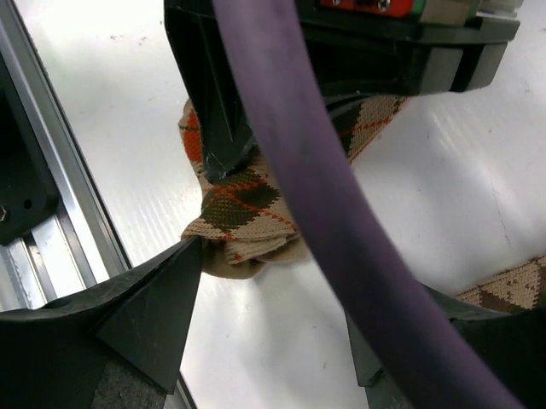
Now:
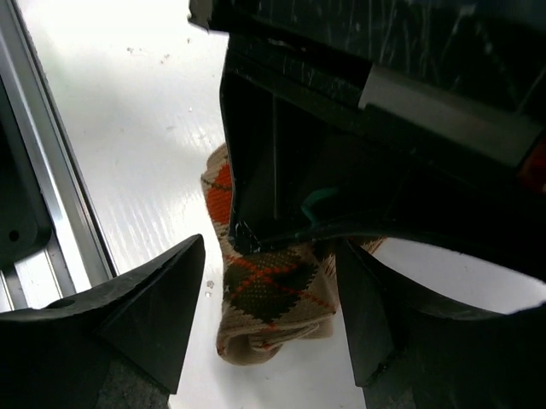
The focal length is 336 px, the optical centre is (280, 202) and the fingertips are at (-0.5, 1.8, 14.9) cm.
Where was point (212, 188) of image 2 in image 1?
[186, 131]
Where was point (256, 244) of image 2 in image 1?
[222, 170]
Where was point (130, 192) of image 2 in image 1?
[122, 160]
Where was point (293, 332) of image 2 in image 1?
[259, 245]
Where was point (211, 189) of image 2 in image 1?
[185, 132]
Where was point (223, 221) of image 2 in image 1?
[198, 159]
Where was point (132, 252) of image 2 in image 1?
[125, 209]
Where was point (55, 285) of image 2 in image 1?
[67, 249]
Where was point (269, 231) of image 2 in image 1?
[230, 155]
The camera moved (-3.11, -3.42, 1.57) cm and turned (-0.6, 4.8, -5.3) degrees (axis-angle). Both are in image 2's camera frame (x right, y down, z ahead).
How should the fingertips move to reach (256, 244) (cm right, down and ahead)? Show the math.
In image 1: (222, 170)
Lens distortion: small
Without the rotation = (222, 170) rotated by (0.6, -4.8, 5.3) degrees = (196, 159)
Shift in y = 159 − 244 = -85 px
Pixels from centre = 159 − 202 = -43 px
Depth = (focal length × move down − pixels from centre × move ahead) / shift = (336 × (-3.42) − (-43) × 1.57) / (-85) = (-1149.12 − (-67.51)) / (-85) = -1081.61 / (-85) = 12.7 cm
Right of the camera = (x − centre x) × depth / focal length = (256 − 280) × 12.7 / 336 = -0.9 cm
Down from the camera = (y − centre y) × depth / focal length = (244 − 202) × 12.7 / 336 = 1.6 cm
From the fingertips = (right, down, depth) − fingertips = (-0.9, 1.6, 12.7) − (-0.5, 1.8, 14.9) = (-0.4, -0.2, -2.2) cm
If I closed now, would that point be between the fingertips? no
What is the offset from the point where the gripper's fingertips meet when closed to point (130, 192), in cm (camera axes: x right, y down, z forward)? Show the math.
In image 1: (122, 160)
Lens distortion: small
Without the rotation = (122, 160) rotated by (0.6, -4.8, 5.3) degrees = (91, 138)
Shift in y = 138 − 192 = -54 px
Pixels from centre = 138 − 202 = -64 px
Depth = (focal length × move down − pixels from centre × move ahead) / shift = (336 × (-3.42) − (-64) × 1.57) / (-54) = (-1149.12 − (-100.48)) / (-54) = -1048.64 / (-54) = 19.4 cm
Right of the camera = (x − centre x) × depth / focal length = (130 − 280) × 19.4 / 336 = -8.7 cm
Down from the camera = (y − centre y) × depth / focal length = (192 − 202) × 19.4 / 336 = -0.6 cm
From the fingertips = (right, down, depth) − fingertips = (-8.7, -0.6, 19.4) − (-0.5, 1.8, 14.9) = (-8.2, -2.4, 4.5) cm
If I closed now, would that point be between the fingertips? no
